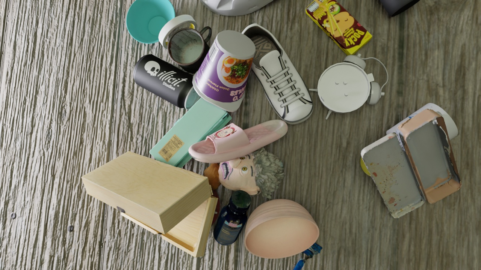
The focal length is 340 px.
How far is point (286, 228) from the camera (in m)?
0.67
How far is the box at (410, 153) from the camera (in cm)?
65.3
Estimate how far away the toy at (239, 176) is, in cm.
72.7
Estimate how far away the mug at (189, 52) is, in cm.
78.8
